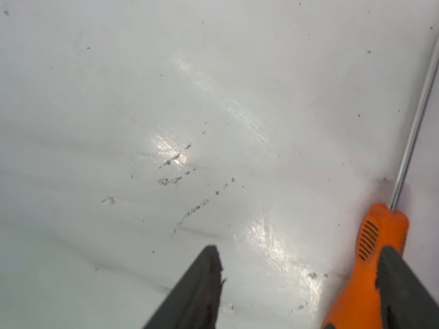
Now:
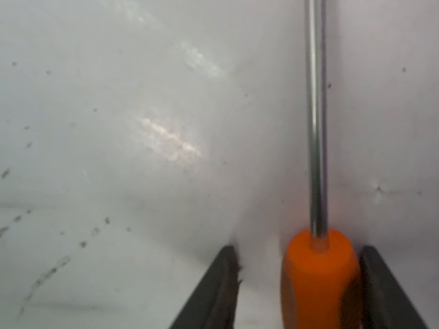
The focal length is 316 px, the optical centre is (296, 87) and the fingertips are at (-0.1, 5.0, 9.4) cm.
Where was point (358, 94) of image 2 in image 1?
[373, 122]
